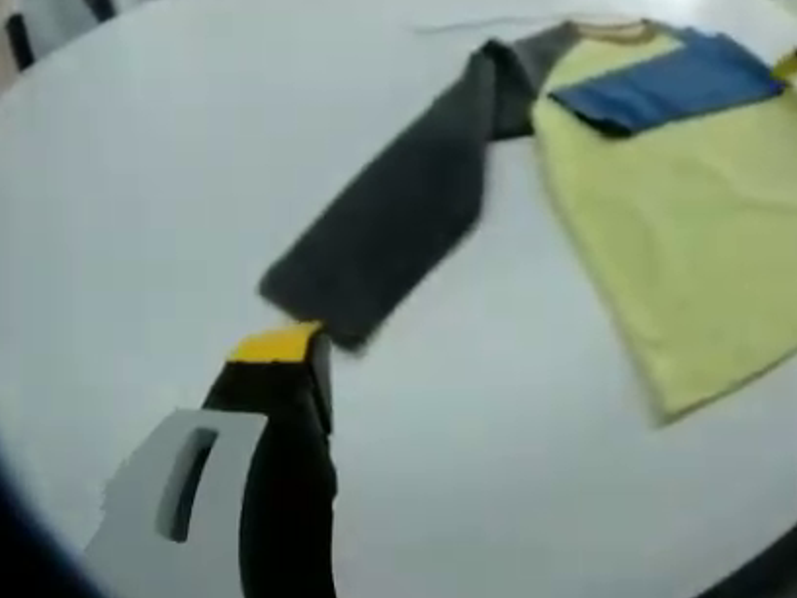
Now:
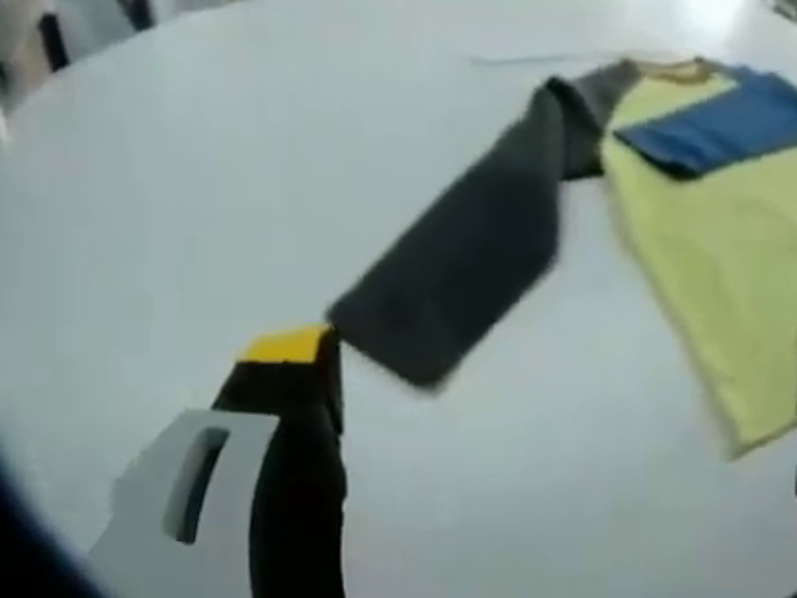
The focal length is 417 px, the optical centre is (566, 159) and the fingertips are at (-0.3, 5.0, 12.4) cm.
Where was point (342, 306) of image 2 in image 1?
[273, 273]
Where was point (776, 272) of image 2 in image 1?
[712, 234]
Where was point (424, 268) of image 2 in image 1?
[351, 232]
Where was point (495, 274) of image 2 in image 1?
[418, 235]
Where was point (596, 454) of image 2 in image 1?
[516, 417]
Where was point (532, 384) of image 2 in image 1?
[451, 344]
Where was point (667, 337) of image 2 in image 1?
[591, 299]
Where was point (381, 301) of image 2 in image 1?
[308, 266]
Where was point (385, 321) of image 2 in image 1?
[311, 285]
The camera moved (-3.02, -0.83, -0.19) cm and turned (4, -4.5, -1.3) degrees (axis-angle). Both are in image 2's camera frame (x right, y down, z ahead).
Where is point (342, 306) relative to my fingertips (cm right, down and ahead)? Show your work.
In image 1: (273, 273)
Lens distortion: too large to triangulate
Depth: about 22.3 cm
Right of the camera: about -14.1 cm
Down from the camera: about 9.2 cm
From the fingertips = (right, down, depth) - fingertips = (-14.1, 9.2, 22.3) - (-0.3, 5.0, 12.4) = (-13.8, 4.2, 9.9) cm
Would the fingertips close on that exact spot? no
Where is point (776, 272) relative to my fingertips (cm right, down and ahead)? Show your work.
In image 1: (712, 234)
Lens distortion: too large to triangulate
Depth: about 26.8 cm
Right of the camera: about 15.3 cm
Down from the camera: about 8.2 cm
From the fingertips = (right, down, depth) - fingertips = (15.3, 8.2, 26.8) - (-0.3, 5.0, 12.4) = (15.6, 3.2, 14.4) cm
Would the fingertips close on that exact spot? no
